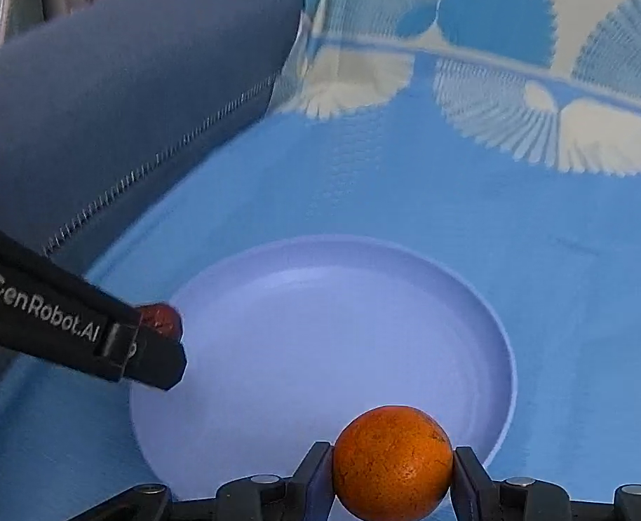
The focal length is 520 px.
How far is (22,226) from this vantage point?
30.8 cm

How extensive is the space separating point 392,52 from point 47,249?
0.426 meters

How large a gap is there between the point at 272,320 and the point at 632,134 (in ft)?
1.374

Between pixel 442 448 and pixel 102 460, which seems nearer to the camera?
pixel 442 448

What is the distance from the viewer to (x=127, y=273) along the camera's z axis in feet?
1.165

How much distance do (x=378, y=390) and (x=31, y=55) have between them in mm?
354

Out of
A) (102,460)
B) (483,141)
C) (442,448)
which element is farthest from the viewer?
(483,141)

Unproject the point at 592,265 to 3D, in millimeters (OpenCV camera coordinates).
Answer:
(190, -1, 335)

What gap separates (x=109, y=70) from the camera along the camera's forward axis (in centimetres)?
36.5

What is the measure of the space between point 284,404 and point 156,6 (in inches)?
15.30

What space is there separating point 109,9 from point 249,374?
1.223 feet

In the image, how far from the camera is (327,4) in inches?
22.49

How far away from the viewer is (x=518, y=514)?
8.7 centimetres

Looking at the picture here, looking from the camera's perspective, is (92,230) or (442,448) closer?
(442,448)

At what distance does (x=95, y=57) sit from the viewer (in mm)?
363

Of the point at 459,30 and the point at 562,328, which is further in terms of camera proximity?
the point at 459,30

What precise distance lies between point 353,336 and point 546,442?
122 mm

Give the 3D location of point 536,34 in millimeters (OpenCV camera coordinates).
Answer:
(225, -257, 505)

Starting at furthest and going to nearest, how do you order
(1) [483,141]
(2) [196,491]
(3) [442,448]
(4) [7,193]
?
1. (1) [483,141]
2. (4) [7,193]
3. (2) [196,491]
4. (3) [442,448]

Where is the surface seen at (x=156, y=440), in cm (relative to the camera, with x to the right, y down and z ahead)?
(-8.3, 8.5, 23.8)

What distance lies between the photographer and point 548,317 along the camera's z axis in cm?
30.2

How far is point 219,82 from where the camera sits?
479 mm

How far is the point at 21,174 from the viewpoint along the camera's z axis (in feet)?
0.990
